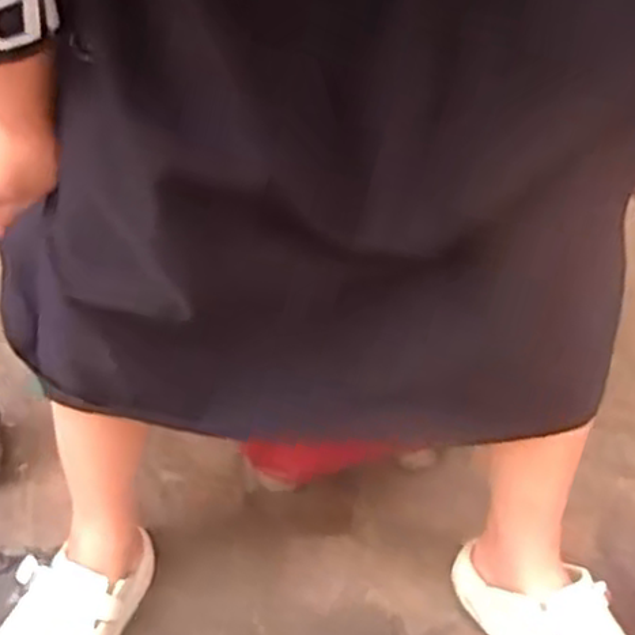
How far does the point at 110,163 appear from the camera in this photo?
533 mm

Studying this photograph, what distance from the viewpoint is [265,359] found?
0.67m

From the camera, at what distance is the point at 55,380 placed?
2.230ft

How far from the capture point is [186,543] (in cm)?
91.4

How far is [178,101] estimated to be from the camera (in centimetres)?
51.1

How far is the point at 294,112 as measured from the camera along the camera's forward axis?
1.716 feet

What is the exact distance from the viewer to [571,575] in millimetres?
833

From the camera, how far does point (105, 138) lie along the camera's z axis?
0.53m

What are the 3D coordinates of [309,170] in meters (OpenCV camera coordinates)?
(-0.006, -0.080, 0.530)

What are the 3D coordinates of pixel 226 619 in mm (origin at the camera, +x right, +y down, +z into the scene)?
(-88, 290, 858)

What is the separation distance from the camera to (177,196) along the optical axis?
52.9cm

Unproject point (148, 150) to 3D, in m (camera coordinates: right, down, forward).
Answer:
(-0.094, -0.091, 0.517)
